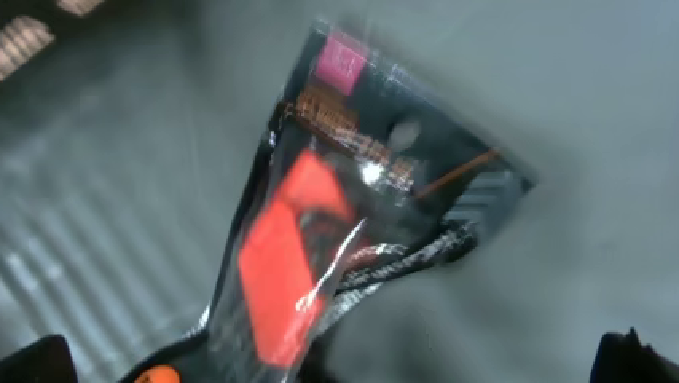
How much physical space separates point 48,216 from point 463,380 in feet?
0.530

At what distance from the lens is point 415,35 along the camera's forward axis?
0.167 m

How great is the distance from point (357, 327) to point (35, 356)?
11.8 centimetres

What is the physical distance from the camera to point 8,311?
196 millimetres

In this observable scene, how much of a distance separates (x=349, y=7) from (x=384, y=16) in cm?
1.2

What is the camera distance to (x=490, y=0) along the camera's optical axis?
163 millimetres

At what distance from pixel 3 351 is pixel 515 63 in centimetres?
21.3

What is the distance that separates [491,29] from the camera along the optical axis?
0.540ft

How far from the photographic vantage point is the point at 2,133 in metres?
0.179

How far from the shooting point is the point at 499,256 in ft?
0.576

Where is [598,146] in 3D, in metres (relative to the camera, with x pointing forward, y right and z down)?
(0.166, 0.084, -0.015)

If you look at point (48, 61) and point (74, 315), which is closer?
point (48, 61)

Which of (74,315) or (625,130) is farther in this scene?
(74,315)

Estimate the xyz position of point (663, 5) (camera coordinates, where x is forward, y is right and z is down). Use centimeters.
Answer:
(15.8, 10.0, -5.8)

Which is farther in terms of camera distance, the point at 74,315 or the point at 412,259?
the point at 74,315

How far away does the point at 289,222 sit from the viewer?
163 millimetres

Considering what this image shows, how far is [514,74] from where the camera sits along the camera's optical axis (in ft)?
0.544

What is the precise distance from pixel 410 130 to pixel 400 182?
0.056 feet

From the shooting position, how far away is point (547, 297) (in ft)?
0.576

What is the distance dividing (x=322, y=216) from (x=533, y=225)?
71 mm

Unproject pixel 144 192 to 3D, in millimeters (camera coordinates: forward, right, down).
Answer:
(184, -70, 0)
